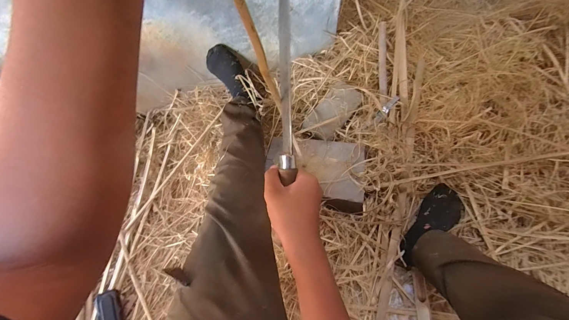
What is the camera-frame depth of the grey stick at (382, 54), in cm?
83.6
